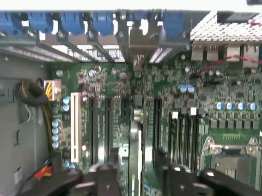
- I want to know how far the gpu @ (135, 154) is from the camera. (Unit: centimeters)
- roughly 23.2 cm
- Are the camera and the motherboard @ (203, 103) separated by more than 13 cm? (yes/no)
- yes
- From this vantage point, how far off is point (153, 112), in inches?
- roughly 9.1 in
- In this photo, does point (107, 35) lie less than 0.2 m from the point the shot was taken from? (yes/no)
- yes
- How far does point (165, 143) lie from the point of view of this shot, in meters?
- roughly 0.234 m
